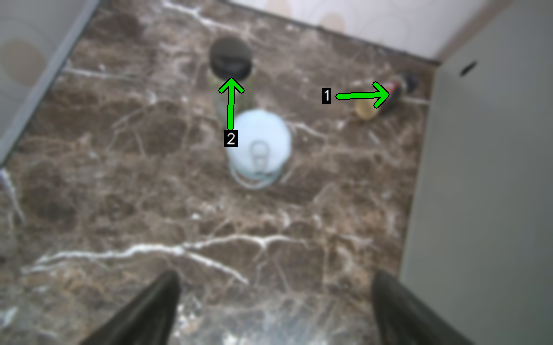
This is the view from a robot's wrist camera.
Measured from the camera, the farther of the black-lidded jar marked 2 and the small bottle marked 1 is the small bottle.
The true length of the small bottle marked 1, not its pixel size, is 4.5 in.
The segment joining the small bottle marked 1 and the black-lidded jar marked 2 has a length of 9.6 in.
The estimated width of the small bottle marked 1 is 1.4 in.
